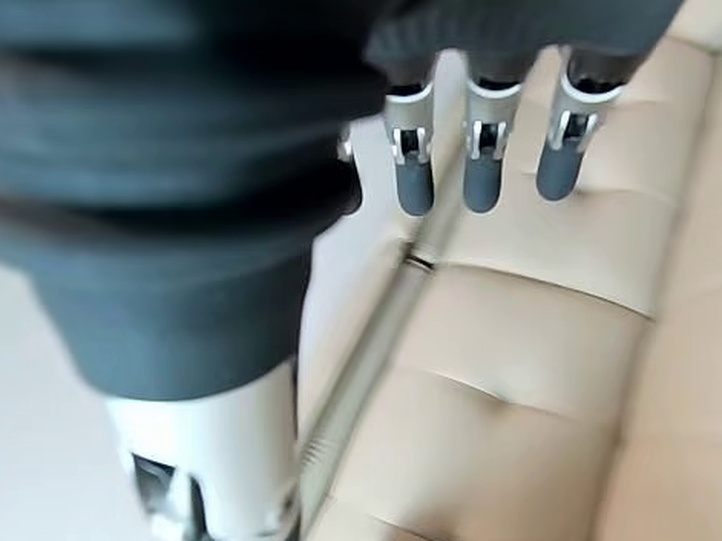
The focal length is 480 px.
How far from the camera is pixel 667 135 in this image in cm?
81.3

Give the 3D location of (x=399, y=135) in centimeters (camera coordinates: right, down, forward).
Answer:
(1.4, -4.7, 17.3)

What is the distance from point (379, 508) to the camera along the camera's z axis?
608mm

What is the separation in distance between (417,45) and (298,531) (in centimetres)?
9.9

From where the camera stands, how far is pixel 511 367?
0.67 m

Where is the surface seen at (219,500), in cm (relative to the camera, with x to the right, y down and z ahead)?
(-2.3, 3.8, 7.9)

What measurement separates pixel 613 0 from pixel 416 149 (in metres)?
0.11

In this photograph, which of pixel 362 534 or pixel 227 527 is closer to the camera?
pixel 227 527

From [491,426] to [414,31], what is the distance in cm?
63.3

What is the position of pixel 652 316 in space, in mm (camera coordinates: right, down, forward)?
(412, 65, 659)

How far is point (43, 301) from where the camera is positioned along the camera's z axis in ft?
0.22

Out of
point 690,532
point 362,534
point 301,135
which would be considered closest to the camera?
point 301,135

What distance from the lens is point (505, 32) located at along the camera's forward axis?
7.8 centimetres

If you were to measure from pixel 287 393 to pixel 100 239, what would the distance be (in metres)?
0.04

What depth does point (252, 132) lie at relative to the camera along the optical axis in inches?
2.07

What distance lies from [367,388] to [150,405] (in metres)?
0.68

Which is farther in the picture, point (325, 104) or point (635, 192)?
point (635, 192)

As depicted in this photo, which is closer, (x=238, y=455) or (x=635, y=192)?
(x=238, y=455)

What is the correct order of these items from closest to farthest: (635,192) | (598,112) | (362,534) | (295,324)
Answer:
(295,324) → (598,112) → (362,534) → (635,192)

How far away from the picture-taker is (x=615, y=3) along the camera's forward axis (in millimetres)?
70

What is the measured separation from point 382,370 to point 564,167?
599 mm

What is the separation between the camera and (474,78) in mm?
135

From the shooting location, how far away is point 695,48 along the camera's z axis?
0.88 metres
